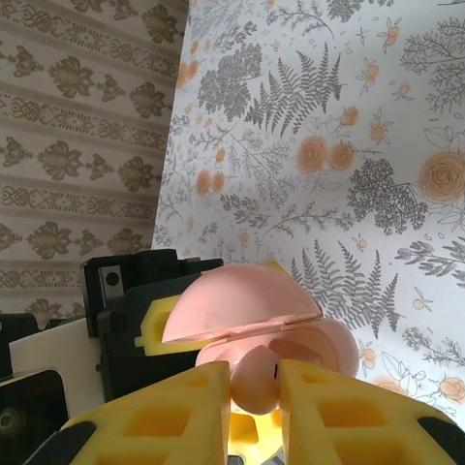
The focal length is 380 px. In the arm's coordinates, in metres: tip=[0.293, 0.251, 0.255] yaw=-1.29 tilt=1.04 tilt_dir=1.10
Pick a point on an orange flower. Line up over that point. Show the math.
Orange flower: pixel (312, 150)
Going straight down, the gripper lands at: (254, 376)
Error right in the image ≈ -0.179 m (measured in the arm's xy plane; from this camera angle, the point appears right of the landing spot)
Error up in the image ≈ 0.180 m
Image right, in the arm's axes = (cos(yaw), sin(yaw)) = (cos(-1.29), sin(-1.29)) = (0.277, -0.961)
Image up, in the arm's axes = (-sin(yaw), cos(yaw)) = (0.961, 0.277)
Move = error right * image right + error up * image up = -0.179 * (0.277, -0.961) + 0.180 * (0.961, 0.277) = (0.123, 0.222) m
Goal = tip + move = (0.293, 0.251) + (0.123, 0.222) = (0.416, 0.473) m
Distance to move = sqrt(0.123^2 + 0.222^2) = 0.254 m
Lined up already (within 0.02 m)? 0.254 >= 0.02, so no
